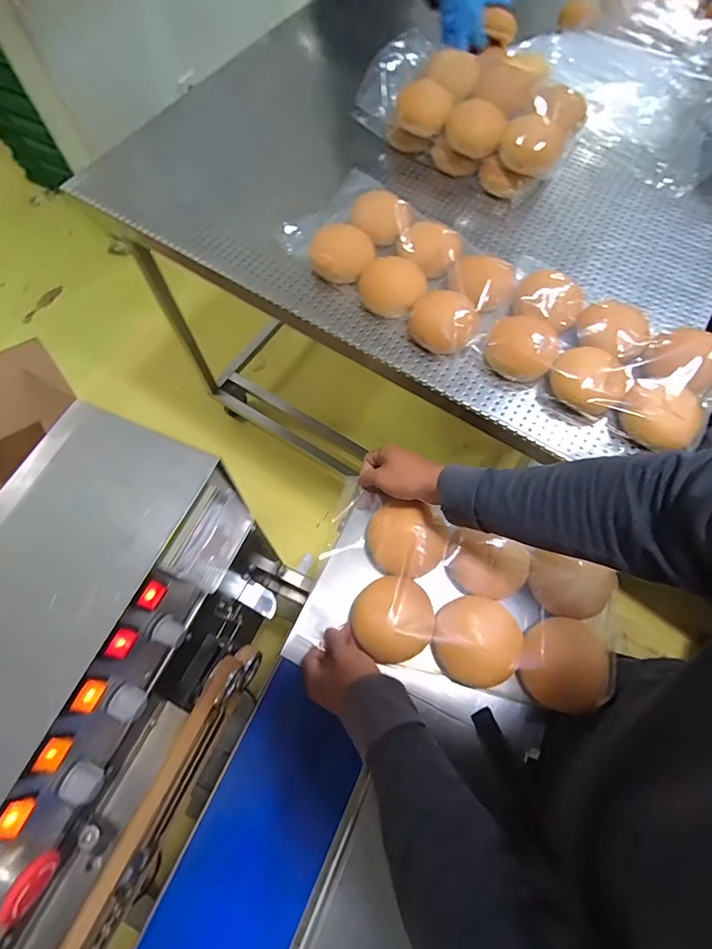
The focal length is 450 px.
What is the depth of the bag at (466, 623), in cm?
55.2
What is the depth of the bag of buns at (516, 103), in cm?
80.9
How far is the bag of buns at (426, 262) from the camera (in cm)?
69.5
